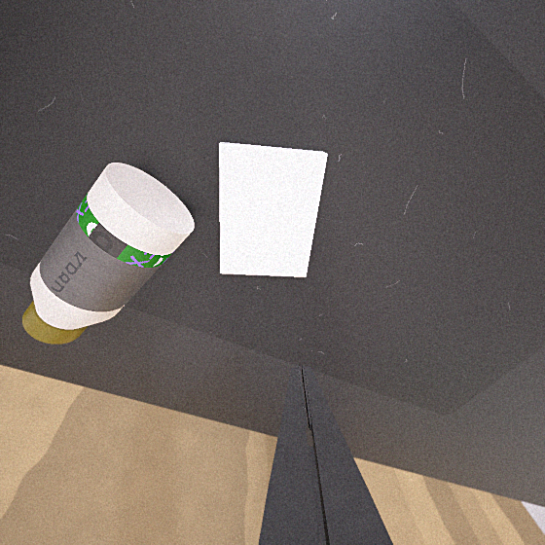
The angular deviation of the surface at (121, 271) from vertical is 65°.
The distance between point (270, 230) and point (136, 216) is 67 millimeters.
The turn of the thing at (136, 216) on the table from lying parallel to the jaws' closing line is 42°.
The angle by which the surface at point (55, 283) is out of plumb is 68°.
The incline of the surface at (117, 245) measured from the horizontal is 4°.
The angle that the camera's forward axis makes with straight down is 30°.
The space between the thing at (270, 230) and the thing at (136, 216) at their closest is 13 millimeters.
